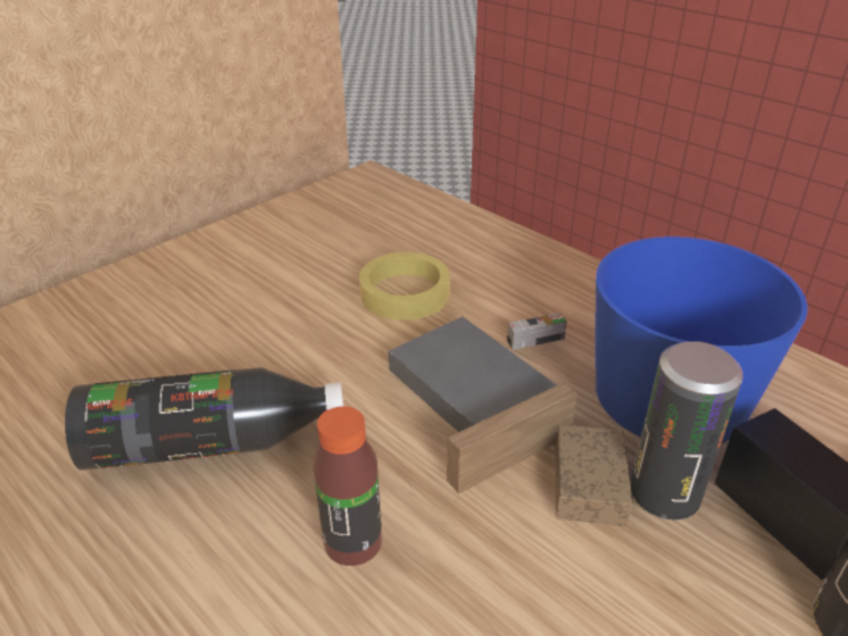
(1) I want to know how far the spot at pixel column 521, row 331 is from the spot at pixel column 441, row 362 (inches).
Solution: 3.6 in
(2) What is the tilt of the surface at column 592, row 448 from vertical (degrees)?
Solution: 90 deg
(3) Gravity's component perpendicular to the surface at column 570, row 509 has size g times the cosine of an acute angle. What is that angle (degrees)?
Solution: 90 deg
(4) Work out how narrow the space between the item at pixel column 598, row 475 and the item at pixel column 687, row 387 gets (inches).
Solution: 0.2 in
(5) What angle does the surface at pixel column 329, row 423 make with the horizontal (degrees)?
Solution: 0 deg
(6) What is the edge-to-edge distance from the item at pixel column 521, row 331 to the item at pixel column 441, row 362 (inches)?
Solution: 0.9 in
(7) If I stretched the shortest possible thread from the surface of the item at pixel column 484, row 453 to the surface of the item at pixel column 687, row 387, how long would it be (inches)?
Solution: 2.5 in
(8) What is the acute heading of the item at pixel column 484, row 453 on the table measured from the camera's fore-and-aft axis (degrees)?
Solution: 58 deg
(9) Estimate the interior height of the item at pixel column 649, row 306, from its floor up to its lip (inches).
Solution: 4.4 in
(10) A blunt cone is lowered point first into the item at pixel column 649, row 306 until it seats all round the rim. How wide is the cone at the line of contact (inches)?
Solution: 6.1 in
